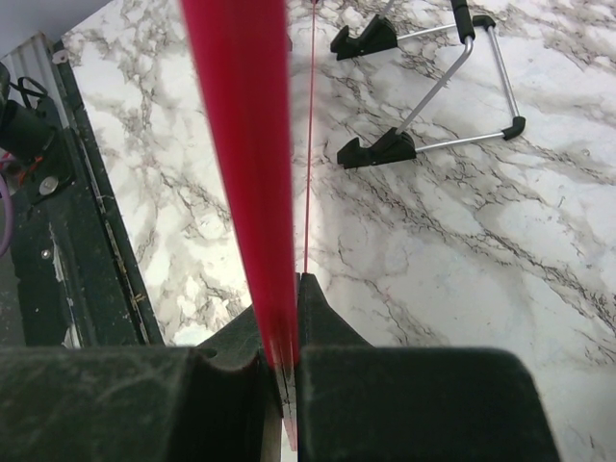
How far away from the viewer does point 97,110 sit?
The camera is 53.9 centimeters from point 97,110.

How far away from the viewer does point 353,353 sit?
The camera is 3.4 centimeters from point 353,353.

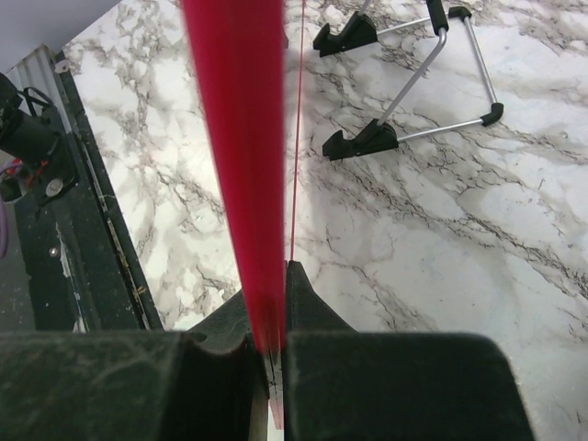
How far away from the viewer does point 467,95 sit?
The camera is 35.3 centimeters from point 467,95.

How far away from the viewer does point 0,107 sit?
The camera is 44.8 centimeters from point 0,107.

